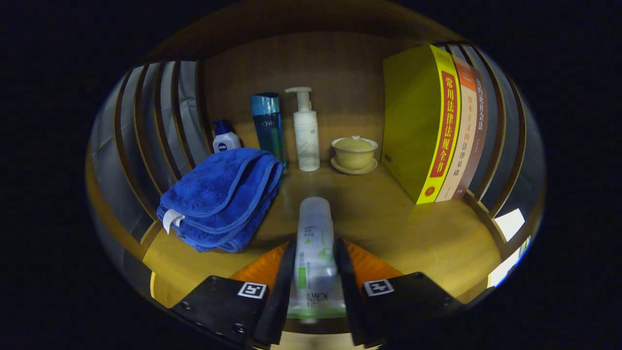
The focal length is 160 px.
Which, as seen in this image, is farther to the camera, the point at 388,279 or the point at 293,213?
the point at 293,213

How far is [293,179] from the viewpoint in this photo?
288 millimetres

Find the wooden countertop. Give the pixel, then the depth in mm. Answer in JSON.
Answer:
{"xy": [389, 219], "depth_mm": 188}

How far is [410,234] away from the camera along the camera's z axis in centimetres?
16.2

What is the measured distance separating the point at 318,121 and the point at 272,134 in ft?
0.307

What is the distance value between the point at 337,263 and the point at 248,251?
0.111m

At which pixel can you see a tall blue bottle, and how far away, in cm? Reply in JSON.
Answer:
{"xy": [268, 126], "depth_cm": 25.7}

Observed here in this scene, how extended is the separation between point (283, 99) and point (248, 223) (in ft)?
0.848

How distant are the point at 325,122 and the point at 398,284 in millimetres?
305

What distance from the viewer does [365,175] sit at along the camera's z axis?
0.922 feet

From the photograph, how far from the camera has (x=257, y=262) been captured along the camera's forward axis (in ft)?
0.323

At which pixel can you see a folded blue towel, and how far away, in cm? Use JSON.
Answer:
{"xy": [223, 196], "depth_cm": 15.2}

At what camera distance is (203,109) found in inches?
10.43

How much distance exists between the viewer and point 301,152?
11.66 inches

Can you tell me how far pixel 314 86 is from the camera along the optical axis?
0.816 ft

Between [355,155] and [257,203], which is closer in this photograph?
[257,203]

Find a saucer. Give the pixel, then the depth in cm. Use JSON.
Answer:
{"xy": [360, 171], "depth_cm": 27.7}

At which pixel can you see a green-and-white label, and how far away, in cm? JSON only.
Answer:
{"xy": [315, 234], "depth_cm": 12.9}

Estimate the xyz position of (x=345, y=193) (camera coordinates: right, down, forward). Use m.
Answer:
(0.046, 0.022, 0.241)

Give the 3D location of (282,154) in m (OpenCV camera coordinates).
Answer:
(-0.065, -0.060, 0.302)

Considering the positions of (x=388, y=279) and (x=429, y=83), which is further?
(x=429, y=83)

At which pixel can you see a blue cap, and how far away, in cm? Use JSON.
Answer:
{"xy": [222, 125], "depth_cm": 27.4}

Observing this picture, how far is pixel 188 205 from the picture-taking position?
0.140 metres
